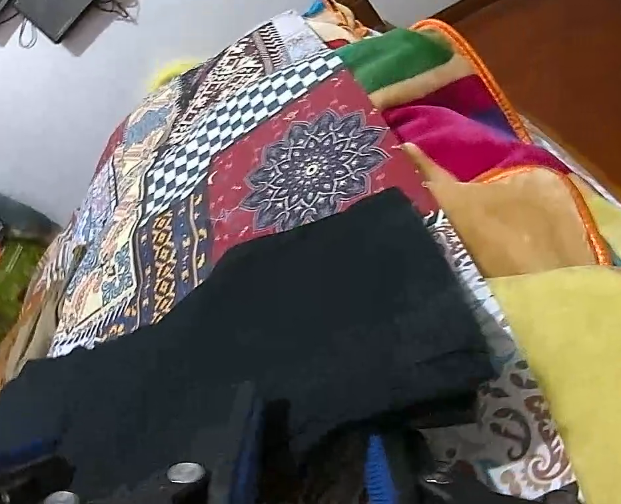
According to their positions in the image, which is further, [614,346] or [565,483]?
[614,346]

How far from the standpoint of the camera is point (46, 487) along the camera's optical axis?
15.5cm

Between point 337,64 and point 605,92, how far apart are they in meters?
0.95

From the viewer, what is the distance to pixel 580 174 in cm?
31.1

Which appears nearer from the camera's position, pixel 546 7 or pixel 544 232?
pixel 544 232

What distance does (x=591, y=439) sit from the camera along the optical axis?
0.306 feet

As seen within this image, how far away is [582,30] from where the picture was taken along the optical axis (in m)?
1.03

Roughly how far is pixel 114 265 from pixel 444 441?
0.37 m

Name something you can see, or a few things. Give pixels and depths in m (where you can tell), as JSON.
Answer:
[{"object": "pants", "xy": [319, 308]}, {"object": "wooden floor", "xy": [618, 54], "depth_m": 0.882}]

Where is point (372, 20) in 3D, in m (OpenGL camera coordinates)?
(0.150, 0.572, -0.891)

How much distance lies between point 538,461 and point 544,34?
4.994 feet

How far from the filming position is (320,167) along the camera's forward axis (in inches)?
12.36

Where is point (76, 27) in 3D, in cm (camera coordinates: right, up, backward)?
(-88.5, 89.7, -123.5)

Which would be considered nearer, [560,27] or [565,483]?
[565,483]

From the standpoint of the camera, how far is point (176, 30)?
136.4 centimetres

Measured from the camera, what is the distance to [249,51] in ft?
1.92

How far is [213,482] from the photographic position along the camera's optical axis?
7.2 centimetres

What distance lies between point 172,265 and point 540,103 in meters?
1.08
